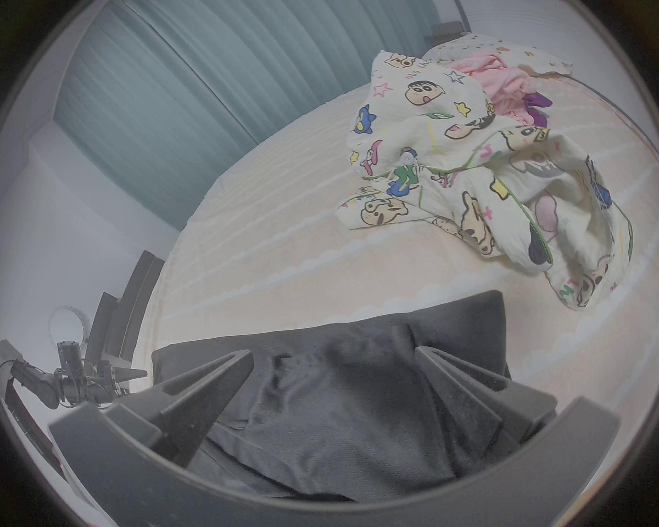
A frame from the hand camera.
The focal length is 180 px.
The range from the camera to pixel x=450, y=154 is 5 inches.
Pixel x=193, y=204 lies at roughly 64 inches from the camera.
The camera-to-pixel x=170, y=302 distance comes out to 16 inches.
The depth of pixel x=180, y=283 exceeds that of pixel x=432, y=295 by 12 inches.
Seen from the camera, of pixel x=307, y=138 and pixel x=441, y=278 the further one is pixel x=307, y=138.
